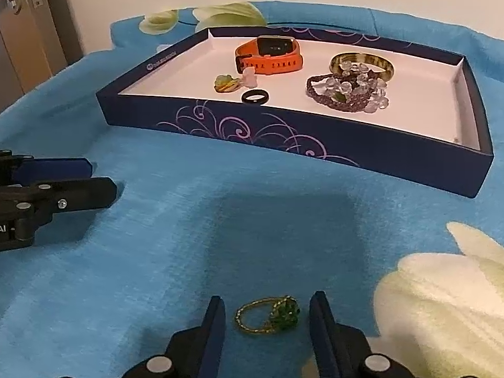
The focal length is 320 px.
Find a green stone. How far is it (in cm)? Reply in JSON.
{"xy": [289, 313], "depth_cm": 12.1}
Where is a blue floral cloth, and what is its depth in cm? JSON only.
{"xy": [473, 309], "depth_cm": 11.5}
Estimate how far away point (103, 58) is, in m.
0.414
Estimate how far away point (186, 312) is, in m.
0.132
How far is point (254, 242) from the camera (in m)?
0.154
